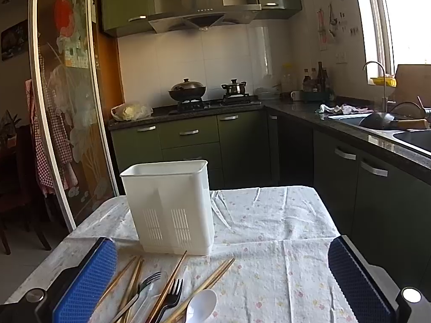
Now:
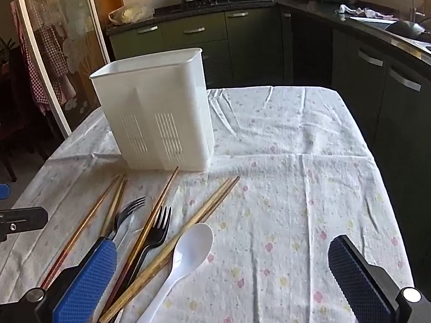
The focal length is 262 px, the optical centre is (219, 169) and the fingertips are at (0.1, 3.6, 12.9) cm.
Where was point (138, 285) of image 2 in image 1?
out of view
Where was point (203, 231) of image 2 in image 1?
[209, 295]
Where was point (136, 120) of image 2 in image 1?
[155, 213]
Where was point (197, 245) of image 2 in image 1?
[204, 305]
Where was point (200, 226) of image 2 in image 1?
[207, 292]
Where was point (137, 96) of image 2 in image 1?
[158, 195]
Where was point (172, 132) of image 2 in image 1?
[184, 224]
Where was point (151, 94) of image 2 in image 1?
[169, 194]
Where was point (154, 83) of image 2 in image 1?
[172, 186]
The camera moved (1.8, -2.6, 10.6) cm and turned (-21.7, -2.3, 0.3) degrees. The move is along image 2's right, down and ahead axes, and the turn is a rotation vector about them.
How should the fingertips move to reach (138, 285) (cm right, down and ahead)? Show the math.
Match in image 1: out of view, so can't triangulate
Depth by eye ≈ 23.4 cm
Right of the camera ≈ -8.0 cm
Down from the camera ≈ 11.6 cm
From the fingertips = (right, down, depth) − fingertips = (-8.0, 11.6, 23.4) − (0.1, 3.6, 12.9) = (-8.1, 8.0, 10.5) cm
If I closed now, would that point be between the fingertips? no
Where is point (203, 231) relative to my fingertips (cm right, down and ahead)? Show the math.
Match in image 1: (209, 295)
Lens distortion: too large to triangulate
Depth by eye ≈ 27.3 cm
Right of the camera = (x − centre x) × depth ÷ focal length = (203 − 219) × 27.3 ÷ 262 = -1.7 cm
Down from the camera = (y − centre y) × depth ÷ focal length = (231 − 169) × 27.3 ÷ 262 = 6.5 cm
From the fingertips = (right, down, depth) − fingertips = (-1.7, 6.5, 27.3) − (0.1, 3.6, 12.9) = (-1.8, 2.9, 14.4) cm
If I closed now, would that point be between the fingertips? no
